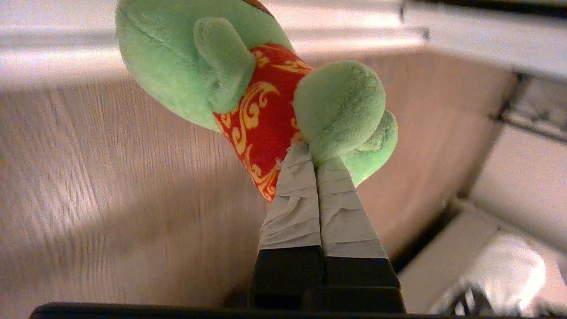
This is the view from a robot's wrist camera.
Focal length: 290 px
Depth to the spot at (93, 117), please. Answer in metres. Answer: Roughly 0.345 m.
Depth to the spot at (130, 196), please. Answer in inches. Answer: It's 16.5 in away.
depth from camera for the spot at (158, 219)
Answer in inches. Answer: Somewhere near 18.5 in.
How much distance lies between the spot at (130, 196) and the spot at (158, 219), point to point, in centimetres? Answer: 6.9 cm or so.
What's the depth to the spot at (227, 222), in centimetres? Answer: Maybe 58.7 cm.
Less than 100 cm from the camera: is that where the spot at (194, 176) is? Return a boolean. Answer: True
